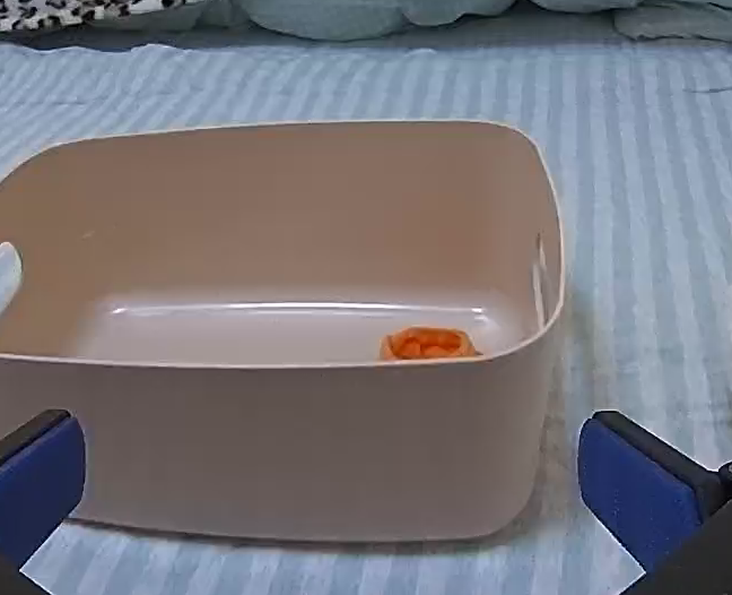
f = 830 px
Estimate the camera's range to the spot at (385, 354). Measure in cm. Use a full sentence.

The z-distance from the camera to the spot at (385, 354) is 43.9 cm.

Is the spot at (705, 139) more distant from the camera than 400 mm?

yes

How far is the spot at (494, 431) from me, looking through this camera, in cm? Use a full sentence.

Relative to the camera, the spot at (494, 431) sits at a depth of 31.5 cm.

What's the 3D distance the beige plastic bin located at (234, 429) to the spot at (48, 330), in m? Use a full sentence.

A string stretched from the beige plastic bin located at (234, 429) to the spot at (48, 330) would measure 0.224 m.

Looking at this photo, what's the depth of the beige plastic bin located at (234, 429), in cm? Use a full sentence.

The distance from the camera to the beige plastic bin located at (234, 429) is 31.6 cm.

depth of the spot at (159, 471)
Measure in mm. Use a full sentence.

From the lens, the spot at (159, 471) is about 339 mm away.

